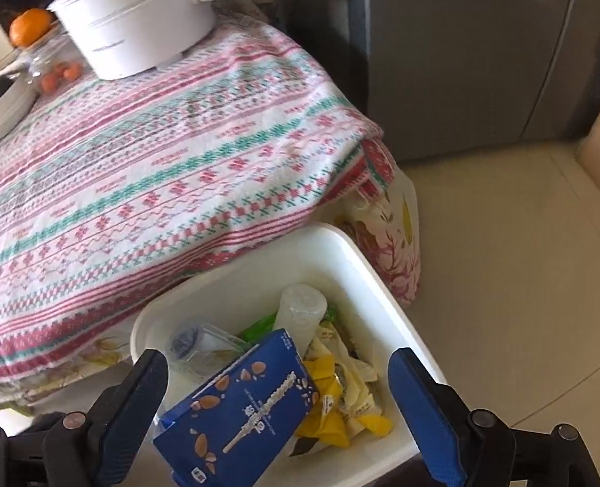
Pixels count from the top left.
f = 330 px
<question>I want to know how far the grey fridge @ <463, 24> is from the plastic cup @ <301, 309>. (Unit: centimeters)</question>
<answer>45.4cm</answer>
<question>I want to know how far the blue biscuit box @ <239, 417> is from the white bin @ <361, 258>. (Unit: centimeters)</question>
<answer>17.0cm</answer>
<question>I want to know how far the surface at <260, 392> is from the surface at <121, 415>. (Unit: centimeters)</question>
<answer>21.2cm</answer>
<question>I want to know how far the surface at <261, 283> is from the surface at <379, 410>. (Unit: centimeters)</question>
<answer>18.6cm</answer>
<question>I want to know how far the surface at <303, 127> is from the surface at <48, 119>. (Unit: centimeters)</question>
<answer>46.2cm</answer>
